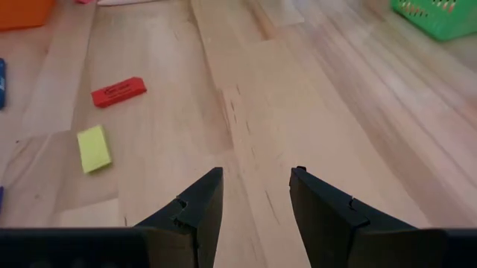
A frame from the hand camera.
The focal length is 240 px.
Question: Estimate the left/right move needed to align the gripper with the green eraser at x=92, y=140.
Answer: Left: 5.2 in.

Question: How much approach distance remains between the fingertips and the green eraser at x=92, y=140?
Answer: 3.6 in.

